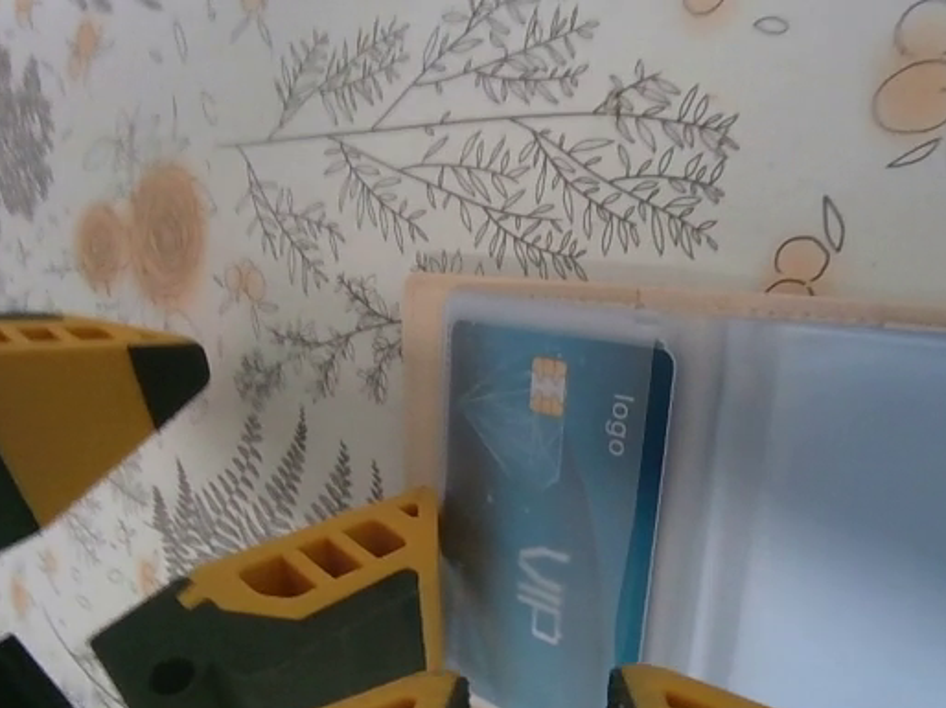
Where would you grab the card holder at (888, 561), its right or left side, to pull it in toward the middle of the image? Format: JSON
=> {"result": "left"}
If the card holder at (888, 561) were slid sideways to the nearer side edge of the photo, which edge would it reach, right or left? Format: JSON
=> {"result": "right"}
